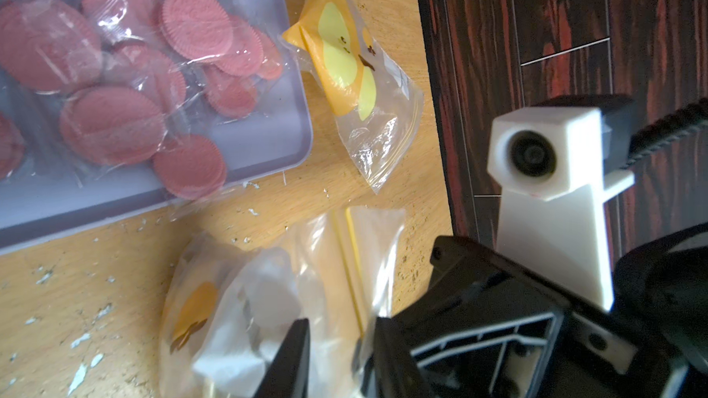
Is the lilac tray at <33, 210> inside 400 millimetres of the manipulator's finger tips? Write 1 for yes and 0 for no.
1
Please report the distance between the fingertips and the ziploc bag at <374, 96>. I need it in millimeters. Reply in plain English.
The ziploc bag at <374, 96> is located 225 millimetres from the end effector's fingertips.
